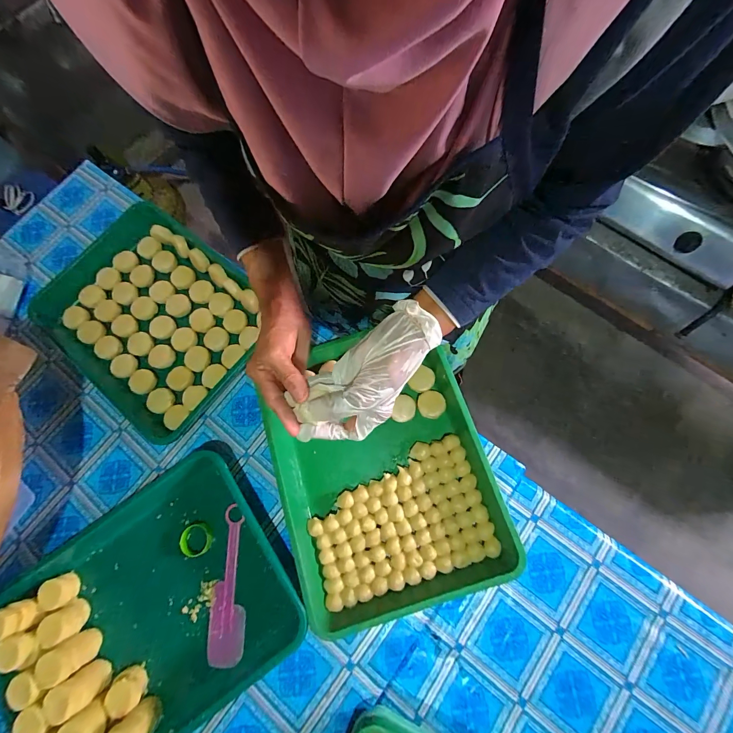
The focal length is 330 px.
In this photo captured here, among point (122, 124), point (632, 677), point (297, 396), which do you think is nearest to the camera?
point (297, 396)

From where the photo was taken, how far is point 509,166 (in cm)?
21.3

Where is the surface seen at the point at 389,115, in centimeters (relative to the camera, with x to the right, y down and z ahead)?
(1.2, -12.7, 16.8)

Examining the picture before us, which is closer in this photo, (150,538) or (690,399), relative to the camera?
(150,538)

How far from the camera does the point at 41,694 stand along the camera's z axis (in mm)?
393

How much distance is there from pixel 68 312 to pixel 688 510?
169.2cm

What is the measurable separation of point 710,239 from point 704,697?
2.816 ft

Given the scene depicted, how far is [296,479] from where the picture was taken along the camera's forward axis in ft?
1.57

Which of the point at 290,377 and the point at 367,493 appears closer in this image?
the point at 290,377

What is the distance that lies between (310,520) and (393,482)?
125 mm

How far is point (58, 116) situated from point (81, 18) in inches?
60.40

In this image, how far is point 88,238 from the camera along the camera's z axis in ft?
2.04

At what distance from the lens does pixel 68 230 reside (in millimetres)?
624

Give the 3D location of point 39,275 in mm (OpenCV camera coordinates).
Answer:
(-604, -169, 615)

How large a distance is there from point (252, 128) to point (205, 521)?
19.25 inches

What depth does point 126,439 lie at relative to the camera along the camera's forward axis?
0.53 m

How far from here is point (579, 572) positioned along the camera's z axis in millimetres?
460

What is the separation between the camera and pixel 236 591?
0.45m

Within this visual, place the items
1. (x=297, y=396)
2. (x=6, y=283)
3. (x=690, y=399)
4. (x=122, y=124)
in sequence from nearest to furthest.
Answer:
(x=297, y=396) → (x=6, y=283) → (x=690, y=399) → (x=122, y=124)

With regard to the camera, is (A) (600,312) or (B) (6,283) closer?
(B) (6,283)

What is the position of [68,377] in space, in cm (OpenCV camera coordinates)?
(-49.9, 1.9, 55.8)

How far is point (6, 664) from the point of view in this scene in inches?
15.92

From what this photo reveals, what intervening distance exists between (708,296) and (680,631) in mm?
752
